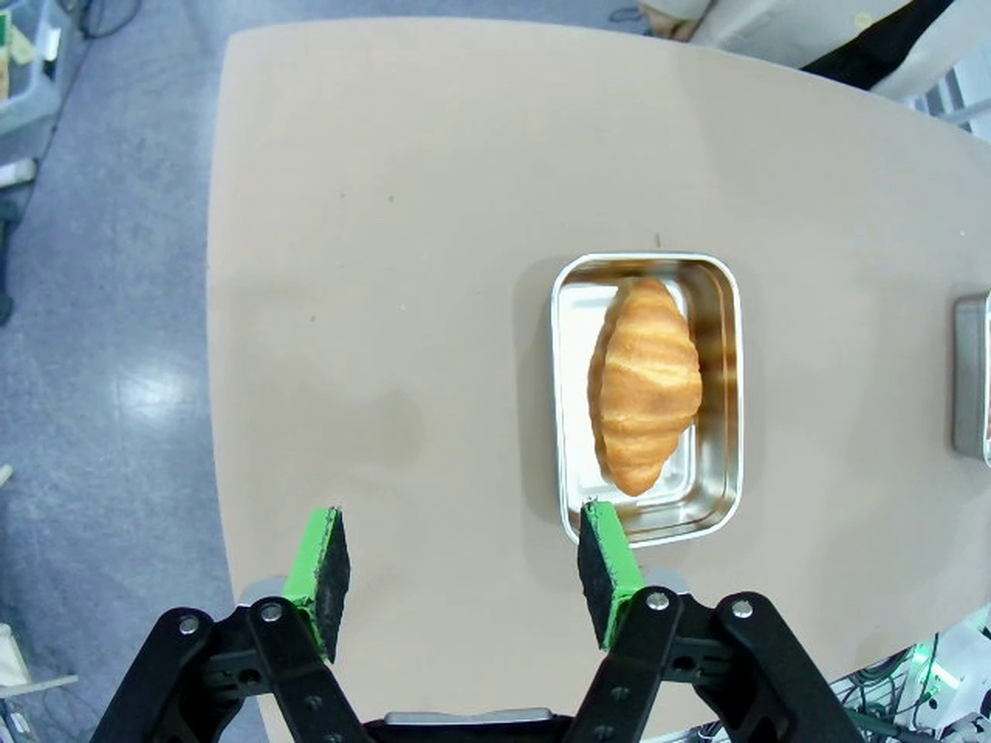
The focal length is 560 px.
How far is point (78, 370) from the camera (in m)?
1.12
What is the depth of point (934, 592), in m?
0.47
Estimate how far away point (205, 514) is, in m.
1.18
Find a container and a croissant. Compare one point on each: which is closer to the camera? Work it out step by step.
Container: at (692, 499), depth ~ 39.1 cm
Croissant: at (644, 380), depth ~ 34.5 cm
Comparison: 34.5 < 39.1
Closer: croissant
